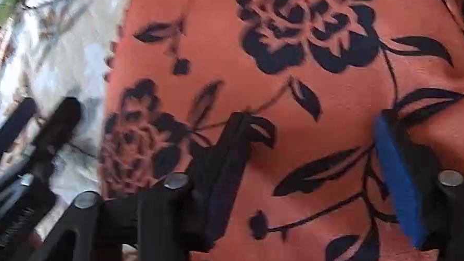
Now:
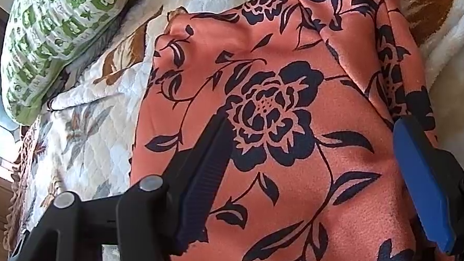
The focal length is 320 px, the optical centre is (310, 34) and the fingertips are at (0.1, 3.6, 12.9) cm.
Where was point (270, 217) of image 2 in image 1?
[311, 138]
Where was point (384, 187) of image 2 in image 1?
out of view
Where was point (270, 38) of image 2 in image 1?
out of view
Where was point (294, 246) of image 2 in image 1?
[349, 178]
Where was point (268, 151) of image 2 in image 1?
[308, 50]
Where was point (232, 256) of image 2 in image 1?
[252, 185]
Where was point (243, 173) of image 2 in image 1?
[269, 76]
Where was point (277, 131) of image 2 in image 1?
[325, 28]
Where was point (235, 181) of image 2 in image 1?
[255, 84]
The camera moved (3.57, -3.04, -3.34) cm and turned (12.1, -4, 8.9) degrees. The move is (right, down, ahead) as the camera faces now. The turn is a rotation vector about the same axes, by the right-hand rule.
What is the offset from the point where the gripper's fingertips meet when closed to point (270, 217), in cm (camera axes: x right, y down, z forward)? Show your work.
In image 1: (311, 138)
Lens distortion: large, but it has little effect on this depth
Corrected for the turn = (311, 138) rotated by (-12.1, 4, -8.9) degrees = (358, 217)
Parallax in x = 358 - 270 = 88 px
Pixels from centre = 358 - 310 = 48 px
Depth = (focal length * move right - pixels from centre * move ahead) / parallax = (320 * 3.57 - 48 * (-3.34)) / 88 = (1142.4 - (-160.32)) / 88 = 1302.72 / 88 = 14.8 cm
Right of the camera ~ -2.1 cm
Down from the camera ~ 9.7 cm
Offset = (right, down, depth) - fingertips = (-2.1, 9.7, 14.8) - (0.1, 3.6, 12.9) = (-2.2, 6.1, 1.9) cm
Between the fingers? no
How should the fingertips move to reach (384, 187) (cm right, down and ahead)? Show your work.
In image 1: out of view, so can't triangulate
Depth ~ 11.3 cm
Right of the camera ~ 2.9 cm
Down from the camera ~ 6.0 cm
Offset = (right, down, depth) - fingertips = (2.9, 6.0, 11.3) - (0.1, 3.6, 12.9) = (2.8, 2.4, -1.6) cm
Between the fingers? no
